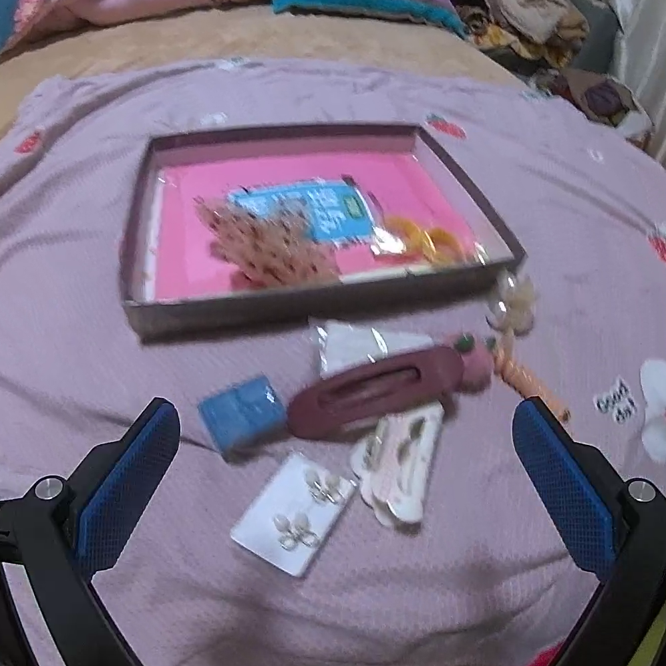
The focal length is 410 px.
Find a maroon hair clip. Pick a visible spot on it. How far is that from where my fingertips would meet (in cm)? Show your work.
Where the fingertips would meet: pixel (341, 398), depth ≈ 13.1 cm
Maroon hair clip: pixel (401, 382), depth ≈ 22.9 cm
Ahead = object depth - fingertip depth = 22.9 - 13.1 = 9.8 cm
Right of the fingertips ≈ 3.4 cm
Down from the fingertips ≈ 1.7 cm
Straight-line distance = √(ahead² + right² + down²) = √(9.8² + 3.4² + 1.7²) = 10.5 cm
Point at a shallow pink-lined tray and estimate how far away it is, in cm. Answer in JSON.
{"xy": [175, 285], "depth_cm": 29.0}
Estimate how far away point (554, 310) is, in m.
0.32
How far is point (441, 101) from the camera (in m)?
0.59
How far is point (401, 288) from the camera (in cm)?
28.4
